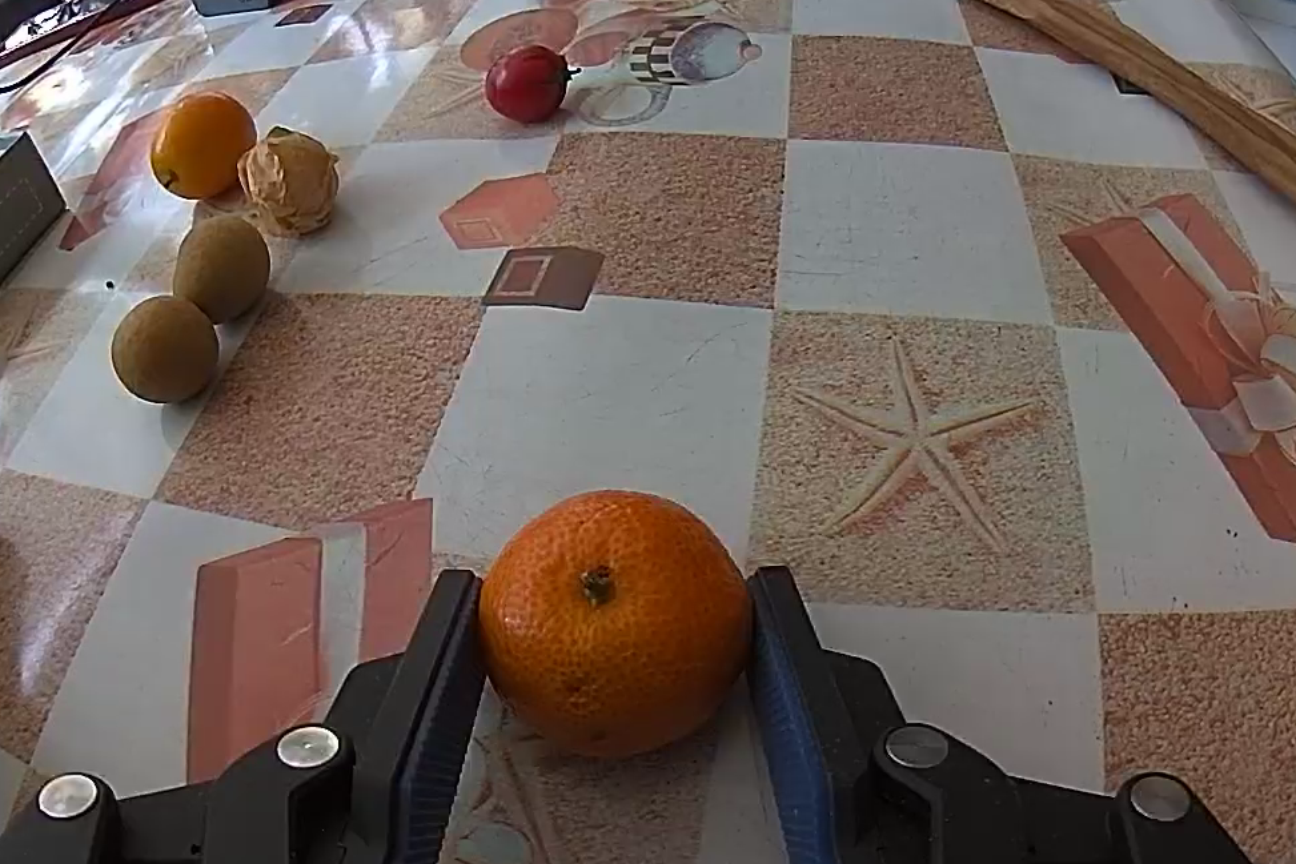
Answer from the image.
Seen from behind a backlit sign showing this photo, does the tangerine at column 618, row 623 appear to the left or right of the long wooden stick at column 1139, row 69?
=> right
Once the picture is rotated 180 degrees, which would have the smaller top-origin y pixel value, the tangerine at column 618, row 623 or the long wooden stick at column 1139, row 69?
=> the tangerine
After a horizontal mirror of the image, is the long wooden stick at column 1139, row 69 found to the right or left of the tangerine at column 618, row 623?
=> left
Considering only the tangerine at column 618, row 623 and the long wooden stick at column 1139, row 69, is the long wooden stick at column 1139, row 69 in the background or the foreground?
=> the background
